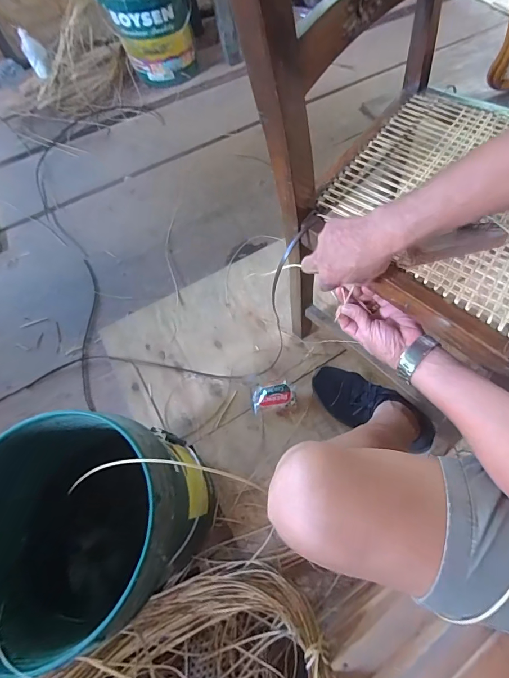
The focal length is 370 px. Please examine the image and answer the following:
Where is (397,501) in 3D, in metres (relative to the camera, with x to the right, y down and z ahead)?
(0.130, 0.142, 0.326)

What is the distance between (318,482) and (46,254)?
44.60 inches

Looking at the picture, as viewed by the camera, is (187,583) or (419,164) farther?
(187,583)

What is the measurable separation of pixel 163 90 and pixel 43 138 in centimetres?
46.2

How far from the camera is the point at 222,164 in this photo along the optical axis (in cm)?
119.7

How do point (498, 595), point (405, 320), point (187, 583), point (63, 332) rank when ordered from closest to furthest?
point (498, 595) < point (405, 320) < point (187, 583) < point (63, 332)

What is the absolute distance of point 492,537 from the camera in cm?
31.4

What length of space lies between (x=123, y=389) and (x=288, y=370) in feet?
1.265

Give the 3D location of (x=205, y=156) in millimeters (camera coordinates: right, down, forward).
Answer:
(-150, -613, 1213)

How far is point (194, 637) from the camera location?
0.708m

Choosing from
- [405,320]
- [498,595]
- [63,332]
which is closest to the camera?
[498,595]

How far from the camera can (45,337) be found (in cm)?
104.9

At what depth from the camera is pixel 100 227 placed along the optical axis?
119.2cm

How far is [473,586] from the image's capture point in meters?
0.315

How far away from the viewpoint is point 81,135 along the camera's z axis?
1.358 metres

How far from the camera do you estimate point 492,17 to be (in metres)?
1.323

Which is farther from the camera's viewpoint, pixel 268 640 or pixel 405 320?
pixel 268 640

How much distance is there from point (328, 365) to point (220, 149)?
83.6 centimetres

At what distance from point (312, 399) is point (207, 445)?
0.813ft

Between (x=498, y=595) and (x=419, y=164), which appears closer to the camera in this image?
(x=498, y=595)

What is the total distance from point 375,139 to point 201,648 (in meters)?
0.911

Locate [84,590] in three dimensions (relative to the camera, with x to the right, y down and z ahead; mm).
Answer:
(-244, 370, 634)

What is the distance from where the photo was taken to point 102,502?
68.3 cm
